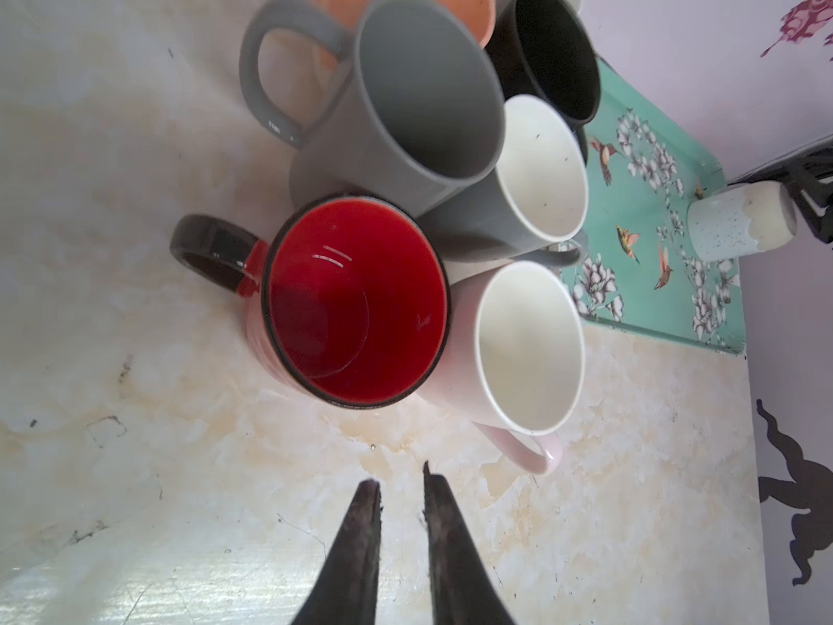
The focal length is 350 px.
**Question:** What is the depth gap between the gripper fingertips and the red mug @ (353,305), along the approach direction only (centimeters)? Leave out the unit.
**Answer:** 14.7

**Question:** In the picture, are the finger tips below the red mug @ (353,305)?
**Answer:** yes

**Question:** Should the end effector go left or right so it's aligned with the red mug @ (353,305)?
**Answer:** left

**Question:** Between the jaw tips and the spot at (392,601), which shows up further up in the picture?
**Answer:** the jaw tips

